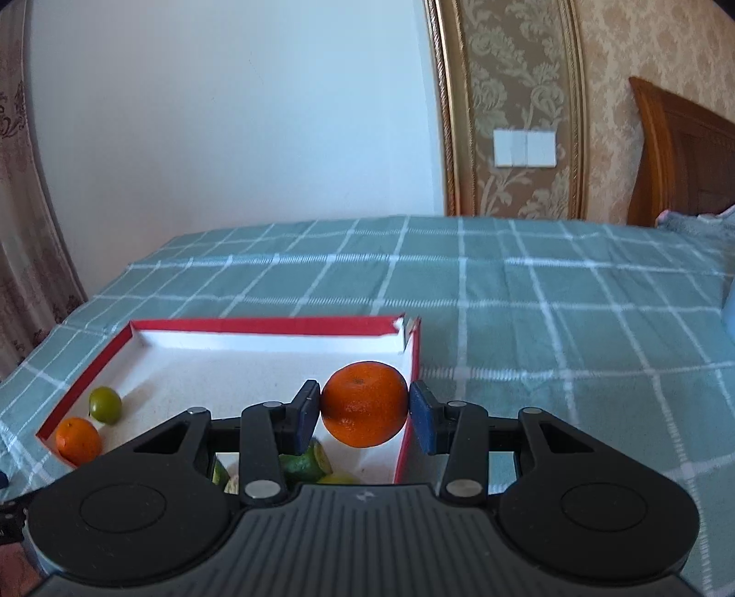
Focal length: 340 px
(1) What's the length of the vector from the spot at (381, 256) to the spot at (278, 310) (centimetres)?
Solution: 16.3 cm
(2) Which is nearest the camera out of the spot at (490, 349) and the spot at (517, 266)?
Solution: The spot at (490, 349)
(3) Find the depth of the spot at (446, 162). Measure in centimetres.
Solution: 72.1 cm
(4) Is the camera more than 30 cm away from the spot at (381, 256)? (Y/N)
Solution: Y
(5) If you stretched a string from the spot at (446, 162) straight to the spot at (490, 349), how long would it be (centimetres)?
Solution: 57.2 cm
(6) camera to the spot at (425, 343) distance pls
Measure in centimetres.
Solution: 30.7 cm
(7) What distance is the spot at (278, 310) from the camera at (centimetres)?
Solution: 38.9 cm
